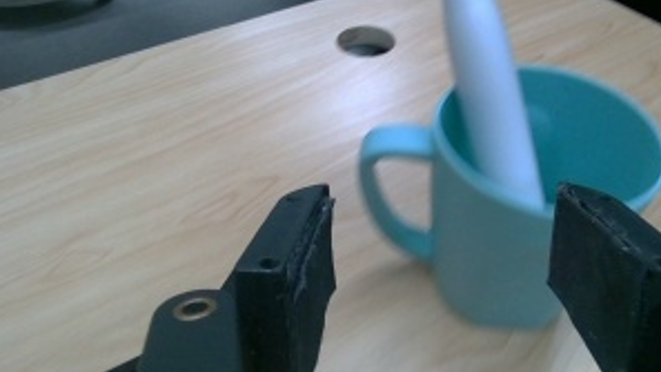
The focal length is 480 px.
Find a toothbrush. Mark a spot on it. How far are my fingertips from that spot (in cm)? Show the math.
Where the fingertips would meet: pixel (433, 226), depth ≈ 11.4 cm
Toothbrush: pixel (479, 41), depth ≈ 19.3 cm
Ahead = object depth - fingertip depth = 19.3 - 11.4 = 7.9 cm
Right of the fingertips ≈ 2.5 cm
Down from the fingertips ≈ -6.9 cm
Total distance = √(ahead² + right² + down²) = √(7.9² + 2.5² + (-6.9)²) = 10.8 cm
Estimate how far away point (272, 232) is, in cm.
8.1
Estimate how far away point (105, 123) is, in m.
0.327
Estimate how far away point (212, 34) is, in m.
0.407
